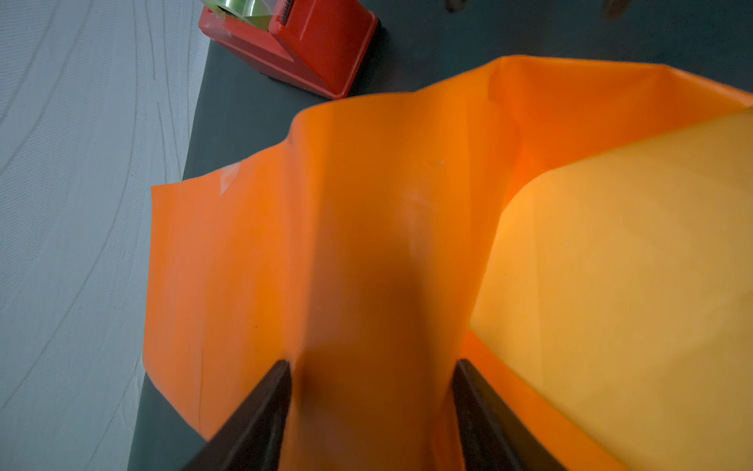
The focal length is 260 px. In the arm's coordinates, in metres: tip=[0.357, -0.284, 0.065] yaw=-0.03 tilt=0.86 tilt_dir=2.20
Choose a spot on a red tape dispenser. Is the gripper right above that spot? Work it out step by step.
Red tape dispenser: pixel (310, 51)
Where the gripper would land: (434, 346)
Error right in the image ≈ -0.057 m
Error up in the image ≈ 0.166 m
Image right, in the arm's axes = (cos(yaw), sin(yaw)) = (cos(-0.03), sin(-0.03)) = (1.000, -0.030)
Image up, in the arm's axes = (-sin(yaw), cos(yaw)) = (0.030, 1.000)
Move = error right · image right + error up · image up = -0.057 · (1.000, -0.030) + 0.166 · (0.030, 1.000) = (-0.052, 0.168) m
New position = tip + move = (0.357, -0.284) + (-0.052, 0.168) = (0.305, -0.116) m
Length of the move = √((-0.052)² + 0.168²) = 0.176 m
Lined up (within 0.02 m)? 0.176 ≥ 0.02, so no
